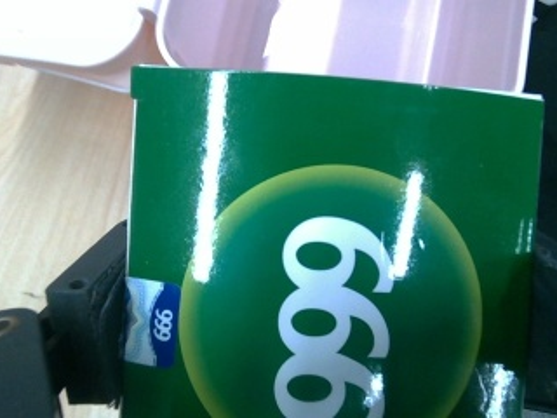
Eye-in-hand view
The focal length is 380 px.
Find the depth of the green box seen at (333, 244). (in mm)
71
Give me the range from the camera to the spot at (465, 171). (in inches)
2.8
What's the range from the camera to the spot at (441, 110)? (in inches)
2.8
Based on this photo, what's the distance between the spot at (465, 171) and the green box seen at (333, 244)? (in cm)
2.9
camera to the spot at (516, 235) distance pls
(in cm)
7.2
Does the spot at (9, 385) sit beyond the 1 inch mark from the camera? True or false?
True
